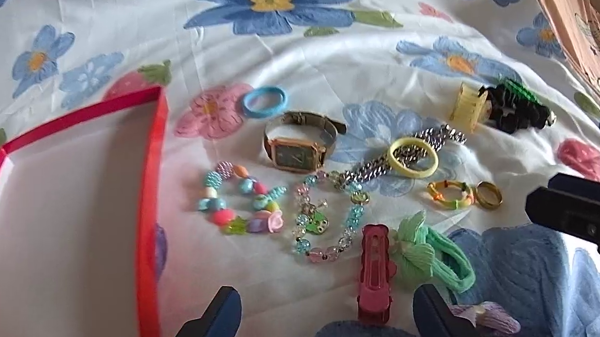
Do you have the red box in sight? yes
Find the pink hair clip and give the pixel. [374, 268]
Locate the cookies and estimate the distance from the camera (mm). I don't see any cookies in this image.
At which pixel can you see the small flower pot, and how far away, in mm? I don't see the small flower pot anywhere in the frame.
